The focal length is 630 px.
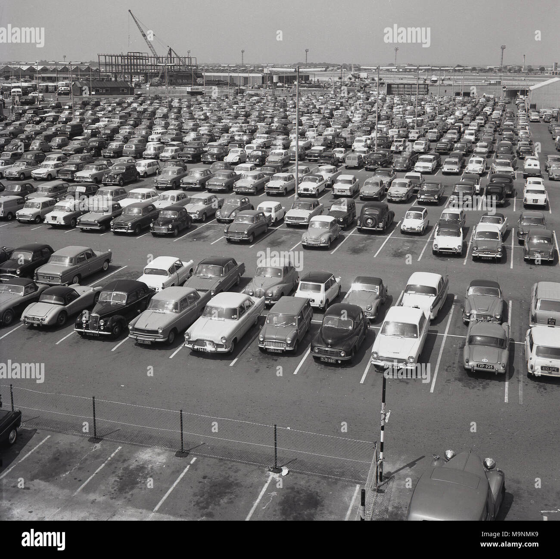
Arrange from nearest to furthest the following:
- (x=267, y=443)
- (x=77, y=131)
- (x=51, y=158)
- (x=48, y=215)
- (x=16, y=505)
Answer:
(x=16, y=505), (x=267, y=443), (x=48, y=215), (x=51, y=158), (x=77, y=131)

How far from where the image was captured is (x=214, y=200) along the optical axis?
39000mm

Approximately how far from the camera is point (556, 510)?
12773mm

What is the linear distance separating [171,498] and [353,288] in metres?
12.5

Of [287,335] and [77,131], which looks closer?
[287,335]

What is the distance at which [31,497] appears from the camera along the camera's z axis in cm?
1328

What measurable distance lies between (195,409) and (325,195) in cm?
2941

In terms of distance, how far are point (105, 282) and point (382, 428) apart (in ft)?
55.7

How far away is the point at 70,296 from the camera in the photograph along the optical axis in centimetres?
2356

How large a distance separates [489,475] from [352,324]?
26.9ft

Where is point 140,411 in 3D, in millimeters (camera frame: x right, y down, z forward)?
(-3741, 3527, 16922)

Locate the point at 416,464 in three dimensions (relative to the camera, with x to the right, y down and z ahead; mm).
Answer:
(3123, 4233, 14484)

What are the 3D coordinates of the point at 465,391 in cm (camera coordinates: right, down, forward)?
(529, 320, 1809)

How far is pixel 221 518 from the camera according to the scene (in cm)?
1254

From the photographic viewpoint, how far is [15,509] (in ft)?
42.3

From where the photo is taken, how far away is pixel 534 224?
33219mm

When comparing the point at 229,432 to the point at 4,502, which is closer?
the point at 4,502

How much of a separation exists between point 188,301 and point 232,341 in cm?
312

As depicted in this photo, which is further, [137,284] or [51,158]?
[51,158]

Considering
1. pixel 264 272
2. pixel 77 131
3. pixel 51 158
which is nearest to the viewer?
pixel 264 272

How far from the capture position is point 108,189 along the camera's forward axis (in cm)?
4022
